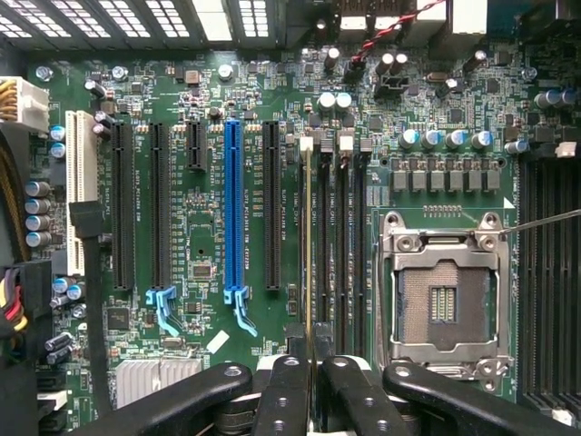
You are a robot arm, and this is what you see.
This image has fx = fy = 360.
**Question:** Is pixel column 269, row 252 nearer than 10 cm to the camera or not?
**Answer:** No.

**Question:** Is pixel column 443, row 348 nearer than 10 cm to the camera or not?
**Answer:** No.

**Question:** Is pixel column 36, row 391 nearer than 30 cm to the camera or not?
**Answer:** Yes.

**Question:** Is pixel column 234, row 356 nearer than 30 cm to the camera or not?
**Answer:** Yes.

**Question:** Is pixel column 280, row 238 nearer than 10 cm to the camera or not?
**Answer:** No.

